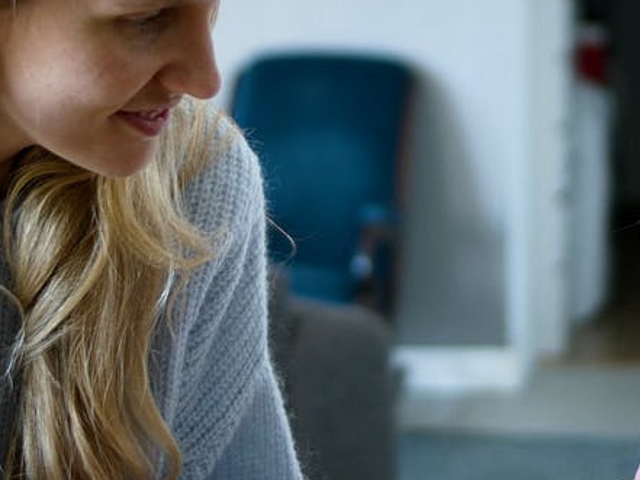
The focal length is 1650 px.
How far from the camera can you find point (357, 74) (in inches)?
200

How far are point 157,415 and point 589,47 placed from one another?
5.25 meters

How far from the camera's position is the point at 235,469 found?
4.38ft

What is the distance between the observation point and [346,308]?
9.84ft

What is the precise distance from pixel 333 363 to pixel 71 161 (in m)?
1.72

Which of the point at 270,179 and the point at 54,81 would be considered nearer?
the point at 54,81

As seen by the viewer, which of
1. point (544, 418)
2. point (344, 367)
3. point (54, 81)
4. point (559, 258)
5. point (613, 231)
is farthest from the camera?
point (613, 231)

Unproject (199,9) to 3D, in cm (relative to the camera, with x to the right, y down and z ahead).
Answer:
(-8, -16, 112)

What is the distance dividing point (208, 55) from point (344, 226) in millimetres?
3888

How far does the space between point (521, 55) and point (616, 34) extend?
4.08 m

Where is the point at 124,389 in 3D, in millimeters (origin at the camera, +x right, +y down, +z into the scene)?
(-147, 112, 1240)

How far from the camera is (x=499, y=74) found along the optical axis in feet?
16.8

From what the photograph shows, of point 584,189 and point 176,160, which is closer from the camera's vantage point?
point 176,160

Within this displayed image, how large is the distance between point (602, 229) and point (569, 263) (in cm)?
38

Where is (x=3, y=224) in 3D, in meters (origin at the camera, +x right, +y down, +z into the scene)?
(-0.24, -0.01, 1.27)

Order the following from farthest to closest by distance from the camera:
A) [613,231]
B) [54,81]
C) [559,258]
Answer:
[613,231] → [559,258] → [54,81]

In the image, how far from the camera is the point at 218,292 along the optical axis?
1325mm

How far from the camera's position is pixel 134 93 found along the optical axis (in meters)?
1.13

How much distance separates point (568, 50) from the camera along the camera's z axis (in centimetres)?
567

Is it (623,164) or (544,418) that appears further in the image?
(623,164)

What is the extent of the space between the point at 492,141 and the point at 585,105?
1.07 meters

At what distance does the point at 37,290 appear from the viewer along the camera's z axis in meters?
1.25

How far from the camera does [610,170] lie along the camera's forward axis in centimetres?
759
